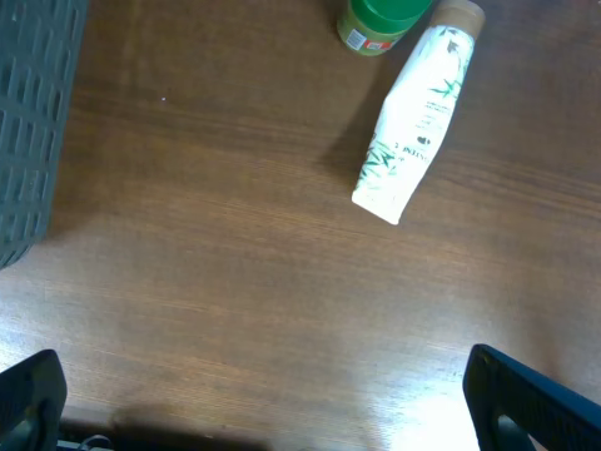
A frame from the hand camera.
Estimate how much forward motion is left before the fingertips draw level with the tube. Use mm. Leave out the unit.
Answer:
329
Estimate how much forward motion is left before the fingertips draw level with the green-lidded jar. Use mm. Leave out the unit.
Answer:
316
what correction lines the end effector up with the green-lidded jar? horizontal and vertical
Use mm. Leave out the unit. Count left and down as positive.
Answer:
-91, -78
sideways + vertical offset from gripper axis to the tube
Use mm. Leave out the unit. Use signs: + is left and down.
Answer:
-144, -3
